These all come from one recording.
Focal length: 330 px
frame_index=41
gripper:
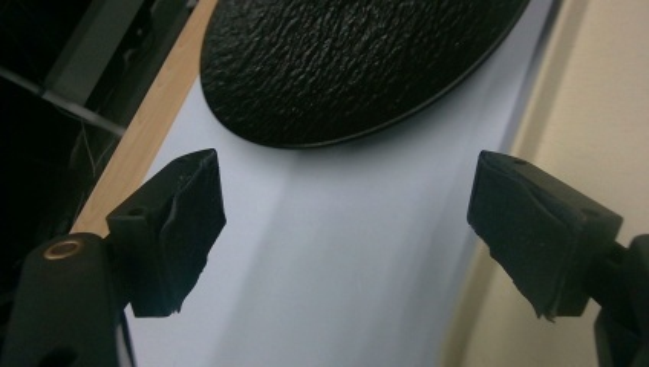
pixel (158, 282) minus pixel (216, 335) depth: -0.11m
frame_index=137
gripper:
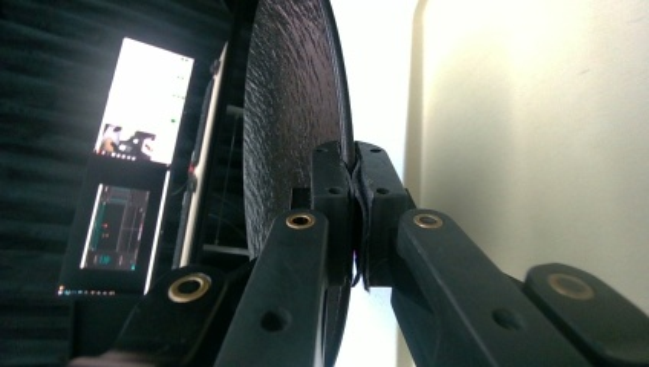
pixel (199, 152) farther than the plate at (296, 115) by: 1.34m
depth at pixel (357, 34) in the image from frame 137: 0.46m
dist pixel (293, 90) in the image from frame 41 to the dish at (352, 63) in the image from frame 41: 0.04m
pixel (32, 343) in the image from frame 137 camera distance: 1.80m
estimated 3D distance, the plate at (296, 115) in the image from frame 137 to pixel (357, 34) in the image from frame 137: 0.33m
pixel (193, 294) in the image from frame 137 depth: 0.06m
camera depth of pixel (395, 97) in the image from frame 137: 0.35m
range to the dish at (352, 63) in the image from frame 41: 0.20m
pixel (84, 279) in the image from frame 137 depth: 1.46m
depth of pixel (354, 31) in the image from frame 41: 0.21m
